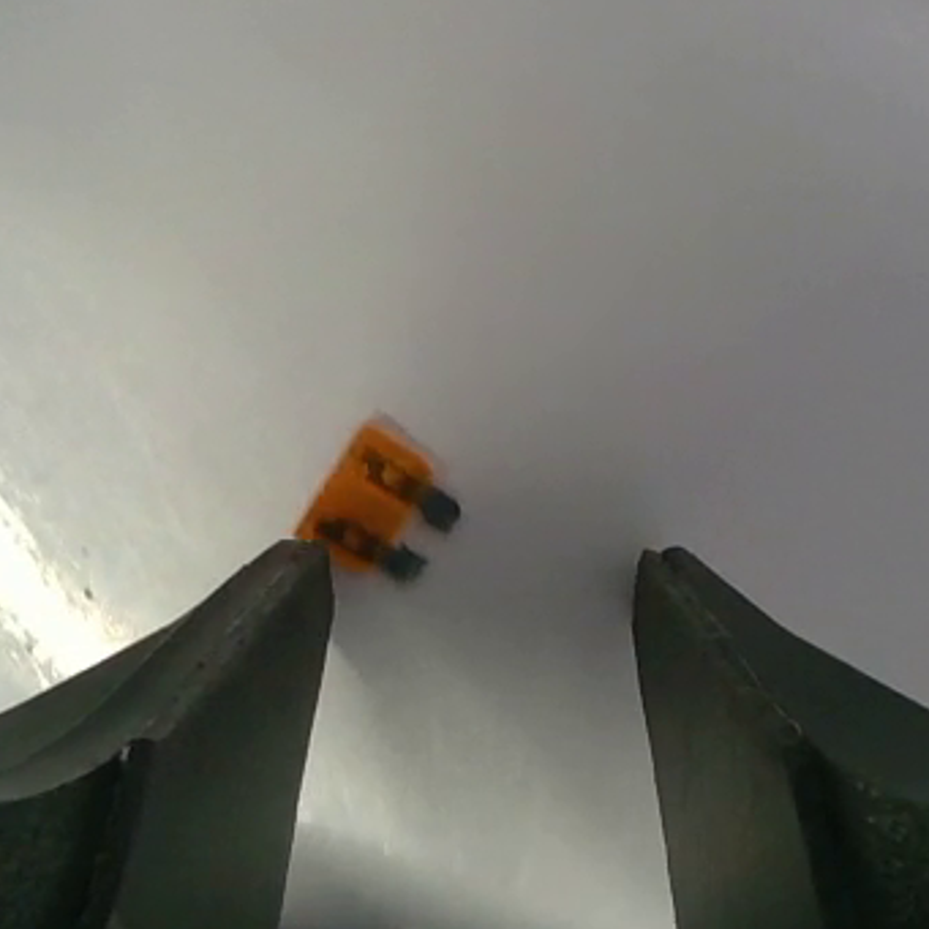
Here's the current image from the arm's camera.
- Does the end orange fuse lie left or right of the jaws?
- Left
